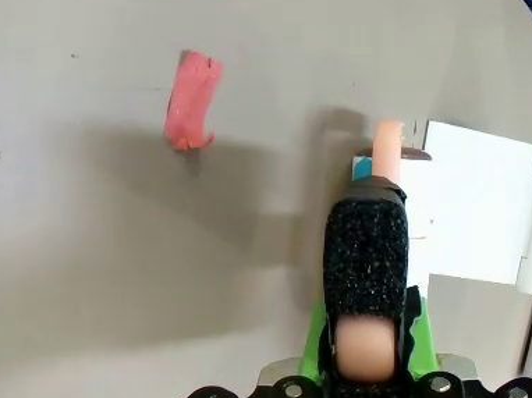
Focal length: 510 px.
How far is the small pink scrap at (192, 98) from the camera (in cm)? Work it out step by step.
Actual size ≈ 3.9 cm
Opposite edges: (186, 151), (199, 52)
Size in pixels = √((199 − 186)² + (151 − 52)²) = 100 px
Distance = focal length × actual size ÷ size in pixels = 510 × 3.9 ÷ 100 = 19.9 cm
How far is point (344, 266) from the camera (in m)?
0.105
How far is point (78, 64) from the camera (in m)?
0.150
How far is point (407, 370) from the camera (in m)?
0.107
